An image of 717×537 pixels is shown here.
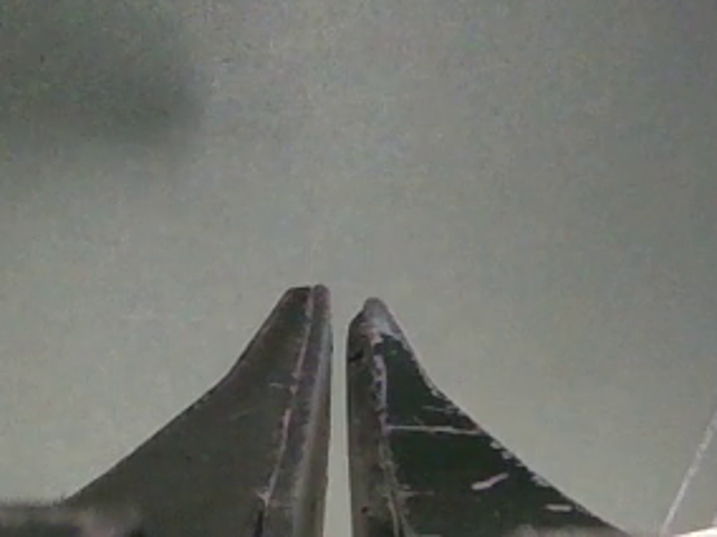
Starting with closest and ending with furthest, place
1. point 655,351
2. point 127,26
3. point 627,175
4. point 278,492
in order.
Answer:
point 278,492 < point 127,26 < point 627,175 < point 655,351

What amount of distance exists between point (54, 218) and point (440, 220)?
7.1 centimetres

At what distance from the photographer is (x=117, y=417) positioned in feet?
0.647

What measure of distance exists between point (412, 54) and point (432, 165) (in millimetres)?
24

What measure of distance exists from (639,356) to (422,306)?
0.217 feet

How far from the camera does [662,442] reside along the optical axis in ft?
0.912

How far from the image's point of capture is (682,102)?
0.690ft

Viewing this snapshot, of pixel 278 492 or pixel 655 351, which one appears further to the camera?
pixel 655 351

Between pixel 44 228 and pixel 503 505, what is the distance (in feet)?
0.354

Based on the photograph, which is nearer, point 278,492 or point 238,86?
point 278,492

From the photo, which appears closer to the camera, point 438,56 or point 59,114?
point 59,114

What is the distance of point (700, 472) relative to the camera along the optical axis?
11.56 inches

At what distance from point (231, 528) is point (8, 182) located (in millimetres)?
100

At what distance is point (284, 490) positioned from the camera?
0.084 m

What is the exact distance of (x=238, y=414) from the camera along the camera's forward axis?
0.332ft

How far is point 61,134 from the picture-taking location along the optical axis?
16.0cm

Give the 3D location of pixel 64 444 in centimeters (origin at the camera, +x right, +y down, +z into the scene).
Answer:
(-5.3, 3.1, 19.6)

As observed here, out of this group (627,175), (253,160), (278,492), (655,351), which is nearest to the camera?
(278,492)

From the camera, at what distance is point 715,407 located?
27.9cm

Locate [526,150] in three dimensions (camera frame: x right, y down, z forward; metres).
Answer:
(0.031, -0.022, 0.201)

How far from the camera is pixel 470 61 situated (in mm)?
183

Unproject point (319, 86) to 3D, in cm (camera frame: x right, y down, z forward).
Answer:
(-0.6, -2.9, 17.4)

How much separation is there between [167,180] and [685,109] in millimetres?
103
